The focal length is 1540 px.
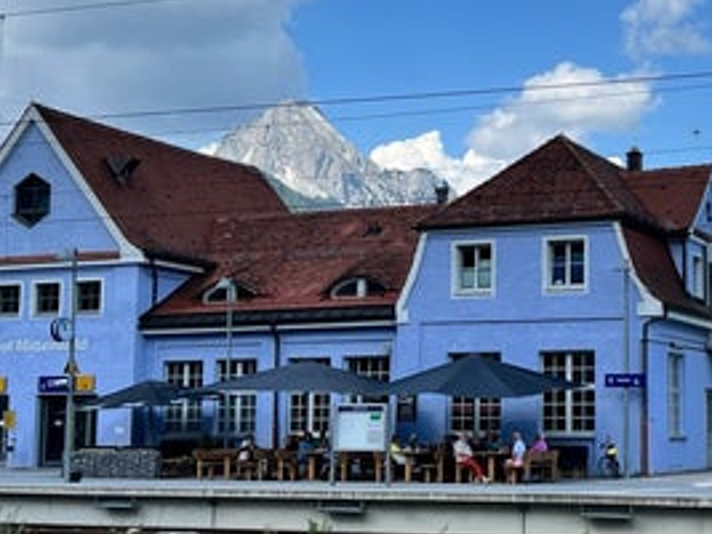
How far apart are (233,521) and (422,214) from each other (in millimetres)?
18704

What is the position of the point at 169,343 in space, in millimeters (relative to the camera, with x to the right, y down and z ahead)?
(-4843, 1995, 41646)

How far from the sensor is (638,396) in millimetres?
35038

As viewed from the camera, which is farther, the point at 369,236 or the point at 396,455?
the point at 369,236

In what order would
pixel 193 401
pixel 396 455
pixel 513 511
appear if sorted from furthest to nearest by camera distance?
pixel 193 401 > pixel 396 455 > pixel 513 511

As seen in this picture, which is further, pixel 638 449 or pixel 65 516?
pixel 638 449

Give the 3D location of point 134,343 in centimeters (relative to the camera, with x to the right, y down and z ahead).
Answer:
(-572, 199, 4161)

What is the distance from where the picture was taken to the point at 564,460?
34.9m

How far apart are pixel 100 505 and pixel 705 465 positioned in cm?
1739

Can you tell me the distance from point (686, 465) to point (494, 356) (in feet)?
18.1

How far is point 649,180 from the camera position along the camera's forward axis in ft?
138

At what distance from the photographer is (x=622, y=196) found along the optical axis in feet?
123

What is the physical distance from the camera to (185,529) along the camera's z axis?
83.1 ft

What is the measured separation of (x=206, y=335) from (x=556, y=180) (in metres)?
10.2

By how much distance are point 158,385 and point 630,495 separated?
16.7m

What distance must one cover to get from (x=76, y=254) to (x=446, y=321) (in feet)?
30.3

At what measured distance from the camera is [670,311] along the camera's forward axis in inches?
1405

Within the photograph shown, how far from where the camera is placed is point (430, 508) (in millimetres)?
24313

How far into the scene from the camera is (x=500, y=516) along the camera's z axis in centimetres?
2354

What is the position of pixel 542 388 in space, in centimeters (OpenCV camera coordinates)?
(384, 251, 3174)

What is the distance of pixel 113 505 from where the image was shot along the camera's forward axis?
26901 mm

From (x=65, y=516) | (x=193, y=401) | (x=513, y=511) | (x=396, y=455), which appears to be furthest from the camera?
(x=193, y=401)

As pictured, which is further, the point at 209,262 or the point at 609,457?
the point at 209,262
